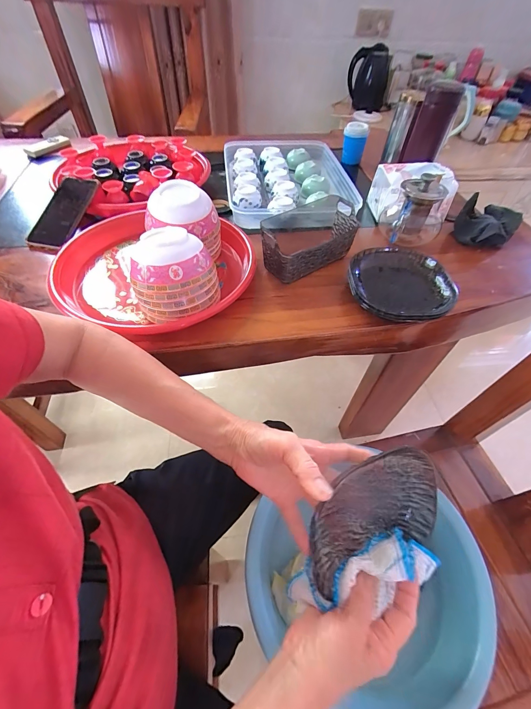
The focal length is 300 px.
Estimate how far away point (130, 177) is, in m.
0.600
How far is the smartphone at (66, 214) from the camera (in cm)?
52.0
